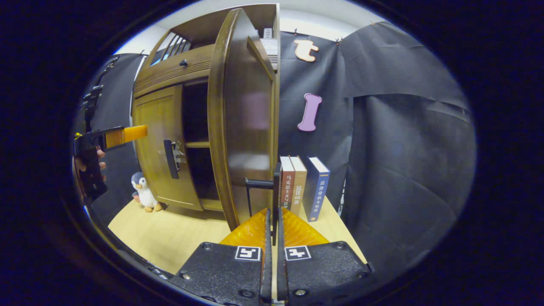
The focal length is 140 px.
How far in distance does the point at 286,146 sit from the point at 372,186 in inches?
26.74

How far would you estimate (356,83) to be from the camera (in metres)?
0.628

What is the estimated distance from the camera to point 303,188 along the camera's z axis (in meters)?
0.467

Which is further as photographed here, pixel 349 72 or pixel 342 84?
pixel 342 84

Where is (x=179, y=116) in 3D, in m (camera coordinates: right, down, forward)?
(-0.277, -0.134, 0.316)

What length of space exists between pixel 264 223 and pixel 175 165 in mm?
388

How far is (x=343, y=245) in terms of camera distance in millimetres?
57

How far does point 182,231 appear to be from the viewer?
0.406 m

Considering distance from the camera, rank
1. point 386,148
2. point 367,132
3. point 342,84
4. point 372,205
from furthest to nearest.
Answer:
point 342,84
point 367,132
point 372,205
point 386,148

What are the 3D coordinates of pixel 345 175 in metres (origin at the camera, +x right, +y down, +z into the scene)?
(0.618, 0.185, 1.040)

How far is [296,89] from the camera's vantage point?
841 mm

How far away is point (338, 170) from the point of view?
1041 mm

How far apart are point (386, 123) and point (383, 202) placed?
0.441 metres

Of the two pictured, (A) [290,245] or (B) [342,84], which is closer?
(A) [290,245]

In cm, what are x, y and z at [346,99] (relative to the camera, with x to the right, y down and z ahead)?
(56.3, -49.4, 84.9)

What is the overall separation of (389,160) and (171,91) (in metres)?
0.906

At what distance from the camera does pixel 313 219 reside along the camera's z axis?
1.709ft

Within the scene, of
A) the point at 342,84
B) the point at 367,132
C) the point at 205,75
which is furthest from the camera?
the point at 342,84

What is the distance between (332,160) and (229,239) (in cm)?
107.8

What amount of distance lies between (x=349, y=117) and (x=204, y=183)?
1.097 metres

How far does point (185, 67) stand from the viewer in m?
0.262

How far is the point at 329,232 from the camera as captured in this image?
43.9cm
